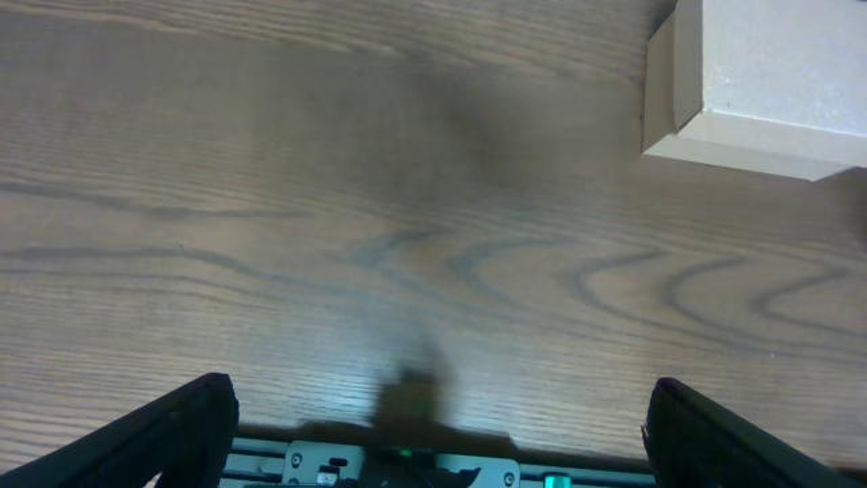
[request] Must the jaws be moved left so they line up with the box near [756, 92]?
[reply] no
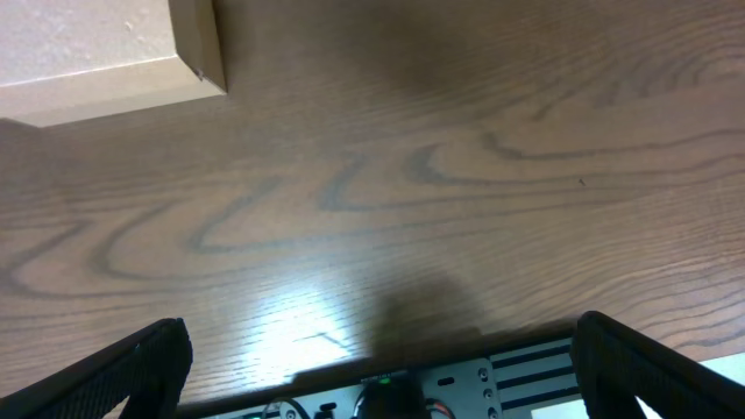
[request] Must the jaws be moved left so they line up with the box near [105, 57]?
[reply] yes
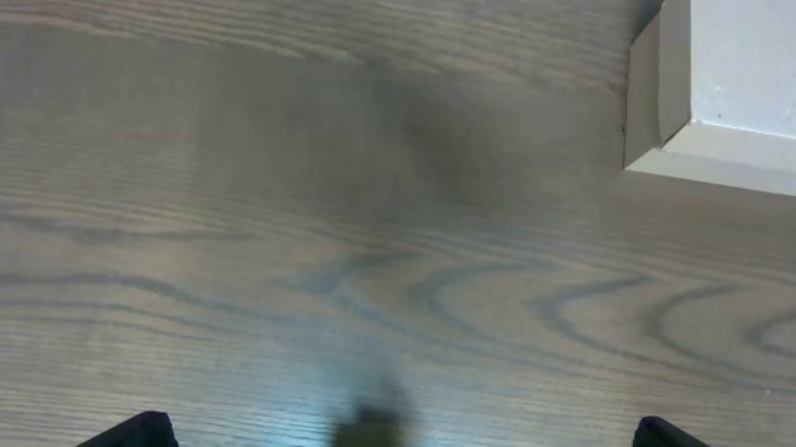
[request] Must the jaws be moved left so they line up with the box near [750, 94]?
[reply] no
